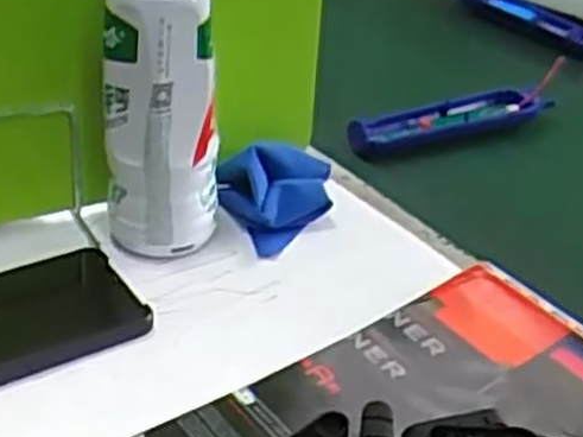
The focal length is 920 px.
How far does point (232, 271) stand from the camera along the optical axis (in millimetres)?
531

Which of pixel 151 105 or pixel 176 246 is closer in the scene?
pixel 151 105

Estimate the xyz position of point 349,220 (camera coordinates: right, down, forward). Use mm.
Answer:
(37, 1, 582)

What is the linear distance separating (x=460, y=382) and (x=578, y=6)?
0.594 meters

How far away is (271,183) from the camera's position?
571 mm

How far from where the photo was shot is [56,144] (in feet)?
1.782

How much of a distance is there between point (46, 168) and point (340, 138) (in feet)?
0.742

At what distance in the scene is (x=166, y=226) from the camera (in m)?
0.517

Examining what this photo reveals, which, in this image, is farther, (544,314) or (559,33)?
(559,33)

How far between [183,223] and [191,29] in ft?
0.379

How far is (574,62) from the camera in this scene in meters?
0.862

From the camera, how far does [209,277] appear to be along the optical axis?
52.5 cm

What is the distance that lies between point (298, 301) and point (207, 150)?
0.320 ft

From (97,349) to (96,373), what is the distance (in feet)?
0.039

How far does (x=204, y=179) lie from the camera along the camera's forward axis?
1.701 feet

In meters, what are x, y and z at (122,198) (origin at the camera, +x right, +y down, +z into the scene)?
(-0.097, -0.011, 0.521)

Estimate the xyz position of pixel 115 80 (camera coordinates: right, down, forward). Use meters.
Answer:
(-0.092, -0.073, 0.479)

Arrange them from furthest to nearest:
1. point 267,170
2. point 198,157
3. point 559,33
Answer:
point 559,33, point 267,170, point 198,157

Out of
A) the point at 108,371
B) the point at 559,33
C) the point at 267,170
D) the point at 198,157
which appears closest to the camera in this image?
the point at 108,371

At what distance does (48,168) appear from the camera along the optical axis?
557 millimetres

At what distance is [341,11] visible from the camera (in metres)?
1.014

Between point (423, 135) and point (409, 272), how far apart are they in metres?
0.199

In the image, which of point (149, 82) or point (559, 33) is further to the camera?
point (559, 33)
